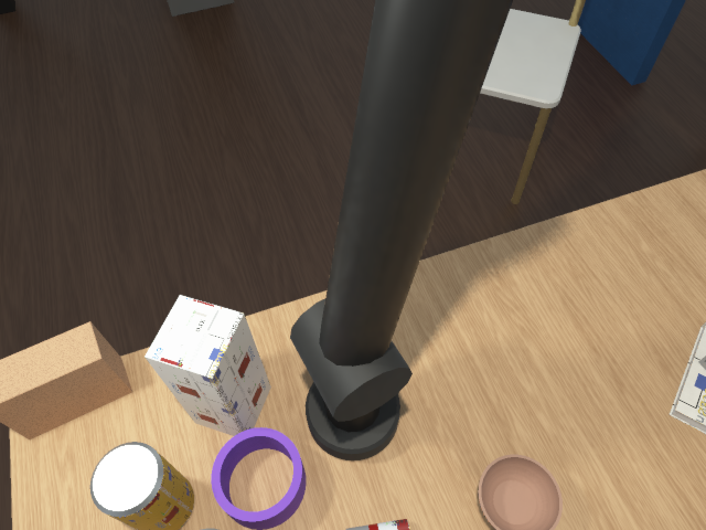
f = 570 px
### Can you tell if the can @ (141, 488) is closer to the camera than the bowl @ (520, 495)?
yep

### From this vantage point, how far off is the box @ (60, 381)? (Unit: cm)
61

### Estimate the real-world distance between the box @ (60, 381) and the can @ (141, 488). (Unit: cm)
17

